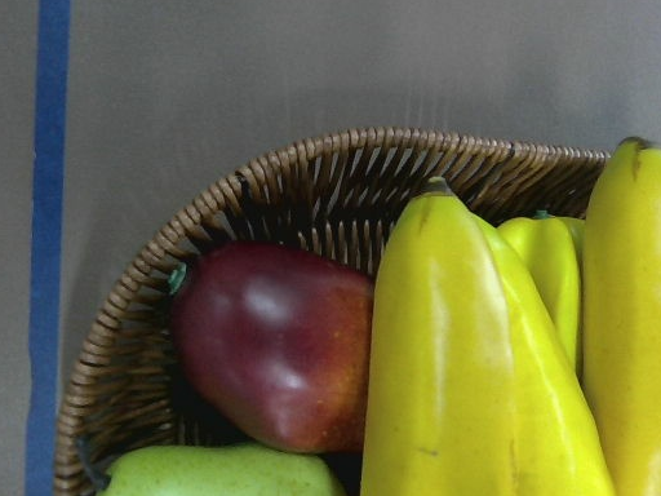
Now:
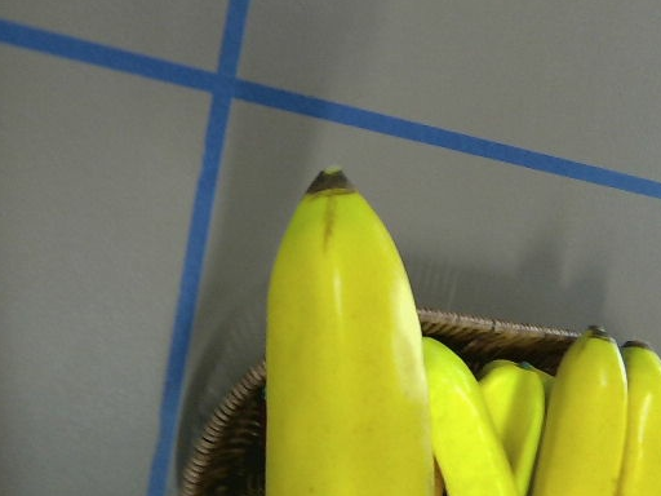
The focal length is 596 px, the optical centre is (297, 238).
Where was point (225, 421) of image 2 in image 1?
[122, 334]
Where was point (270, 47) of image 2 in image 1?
out of view
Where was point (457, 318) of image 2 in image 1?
[461, 139]
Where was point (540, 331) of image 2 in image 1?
[580, 154]
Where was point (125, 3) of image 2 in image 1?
out of view
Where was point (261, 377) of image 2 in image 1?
[170, 254]
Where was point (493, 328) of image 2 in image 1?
[512, 153]
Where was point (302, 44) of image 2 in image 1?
out of view
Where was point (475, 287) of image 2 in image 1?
[475, 126]
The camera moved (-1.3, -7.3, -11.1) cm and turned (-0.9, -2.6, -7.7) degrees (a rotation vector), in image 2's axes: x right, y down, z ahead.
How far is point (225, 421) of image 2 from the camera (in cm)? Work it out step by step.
Match in image 1: (122, 334)
Lens distortion: small
With the camera's turn undone = (122, 334) rotated by (0.9, 2.6, 7.7) degrees = (141, 301)
Disparity in y = 301 − 421 = -120 px
Pixels from centre = 301 − 238 = 63 px
Depth = (focal length × move down − pixels from centre × move ahead) / disparity = (596 × (-7.3) − 63 × (-11.1)) / (-120) = (-4350.8 − (-699.3)) / (-120) = -3651.5 / (-120) = 30.4 cm
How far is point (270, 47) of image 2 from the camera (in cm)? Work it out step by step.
Match in image 1: out of view, so can't triangulate
Estimated depth ≈ 30.8 cm
